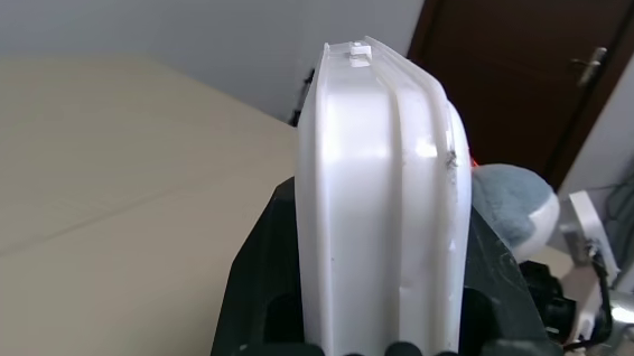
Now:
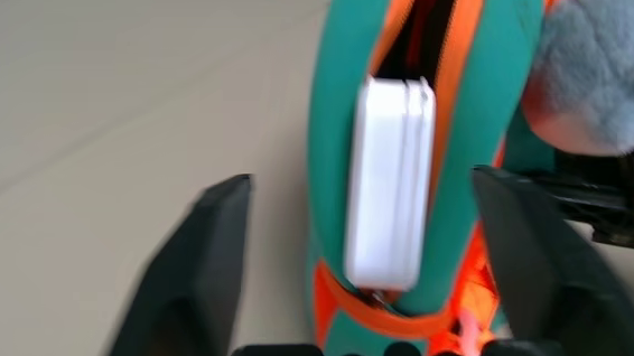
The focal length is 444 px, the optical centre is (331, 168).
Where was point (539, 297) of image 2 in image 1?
on the gripper
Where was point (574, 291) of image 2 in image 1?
on the gripper
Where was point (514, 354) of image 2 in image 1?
on the gripper
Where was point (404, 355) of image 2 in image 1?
on the gripper
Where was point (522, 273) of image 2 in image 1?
on the gripper
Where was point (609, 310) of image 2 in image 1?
on the gripper
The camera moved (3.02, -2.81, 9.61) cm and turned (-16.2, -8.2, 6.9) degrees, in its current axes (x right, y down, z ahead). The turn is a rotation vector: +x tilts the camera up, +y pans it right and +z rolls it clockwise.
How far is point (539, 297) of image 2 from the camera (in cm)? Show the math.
Match in image 1: it moves with the camera, so can't triangulate
Depth by eye ~ 8.8 cm
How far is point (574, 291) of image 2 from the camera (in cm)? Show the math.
Match in image 1: it moves with the camera, so can't triangulate
Depth by eye ~ 8.0 cm
